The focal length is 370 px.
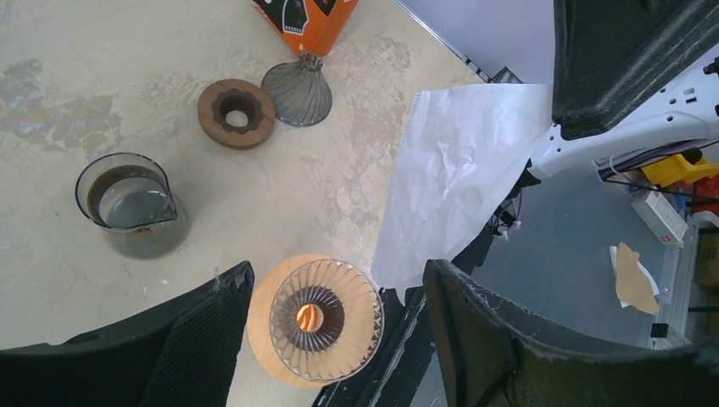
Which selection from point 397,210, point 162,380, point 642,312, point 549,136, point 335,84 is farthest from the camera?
point 642,312

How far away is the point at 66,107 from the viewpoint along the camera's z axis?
0.435 meters

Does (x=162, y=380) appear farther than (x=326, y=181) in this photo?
No

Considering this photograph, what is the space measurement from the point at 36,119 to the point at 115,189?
0.565 ft

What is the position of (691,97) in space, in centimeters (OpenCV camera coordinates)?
(33.0, -11.0, 36.5)

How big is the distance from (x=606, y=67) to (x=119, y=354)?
0.435 feet

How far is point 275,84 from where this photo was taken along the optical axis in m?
0.543

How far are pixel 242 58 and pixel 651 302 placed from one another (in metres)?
0.863

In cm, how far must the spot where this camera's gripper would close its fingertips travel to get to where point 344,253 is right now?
37.1

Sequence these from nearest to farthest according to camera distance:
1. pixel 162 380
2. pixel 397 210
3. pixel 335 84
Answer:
pixel 162 380 < pixel 397 210 < pixel 335 84

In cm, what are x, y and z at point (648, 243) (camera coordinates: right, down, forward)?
(59.4, 7.7, 75.6)

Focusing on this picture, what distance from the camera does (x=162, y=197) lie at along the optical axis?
370mm

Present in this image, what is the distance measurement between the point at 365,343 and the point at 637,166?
68.6 cm

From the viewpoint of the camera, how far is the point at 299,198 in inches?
20.23

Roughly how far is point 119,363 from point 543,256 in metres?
0.682

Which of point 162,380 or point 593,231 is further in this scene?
point 593,231

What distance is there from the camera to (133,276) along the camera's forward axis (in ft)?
1.356

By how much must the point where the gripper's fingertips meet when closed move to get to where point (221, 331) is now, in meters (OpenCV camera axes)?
(-0.037, 0.014, -0.036)

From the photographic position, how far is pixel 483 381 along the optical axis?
94 millimetres

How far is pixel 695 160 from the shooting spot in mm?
755

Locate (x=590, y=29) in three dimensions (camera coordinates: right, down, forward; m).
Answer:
(0.066, -0.052, 0.105)

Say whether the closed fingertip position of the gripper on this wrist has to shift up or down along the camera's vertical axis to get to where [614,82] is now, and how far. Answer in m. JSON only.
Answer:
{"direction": "up", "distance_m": 0.058}

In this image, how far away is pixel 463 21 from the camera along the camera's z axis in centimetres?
71.4

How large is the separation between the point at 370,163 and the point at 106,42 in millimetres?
392

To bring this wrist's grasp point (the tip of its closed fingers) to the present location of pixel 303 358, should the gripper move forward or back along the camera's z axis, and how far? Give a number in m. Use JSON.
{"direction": "forward", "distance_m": 0.176}

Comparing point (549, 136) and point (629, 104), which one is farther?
point (549, 136)

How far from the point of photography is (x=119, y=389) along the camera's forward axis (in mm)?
66
